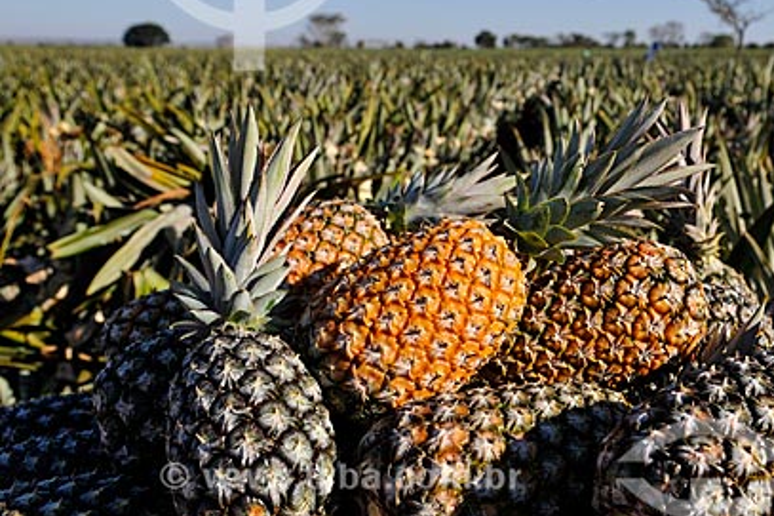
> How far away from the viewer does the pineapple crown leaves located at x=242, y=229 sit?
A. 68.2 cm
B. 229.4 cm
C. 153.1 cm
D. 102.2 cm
D. 102.2 cm
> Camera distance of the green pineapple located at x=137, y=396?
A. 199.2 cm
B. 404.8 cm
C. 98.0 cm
C. 98.0 cm
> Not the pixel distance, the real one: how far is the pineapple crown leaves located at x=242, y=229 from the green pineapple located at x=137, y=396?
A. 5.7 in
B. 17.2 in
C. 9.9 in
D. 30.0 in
A. 5.7 in
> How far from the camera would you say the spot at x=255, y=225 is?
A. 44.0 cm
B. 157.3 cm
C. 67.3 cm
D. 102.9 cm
D. 102.9 cm
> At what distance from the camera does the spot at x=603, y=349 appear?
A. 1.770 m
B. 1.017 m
B. 1.017 m
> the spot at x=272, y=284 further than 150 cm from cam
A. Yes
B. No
B. No
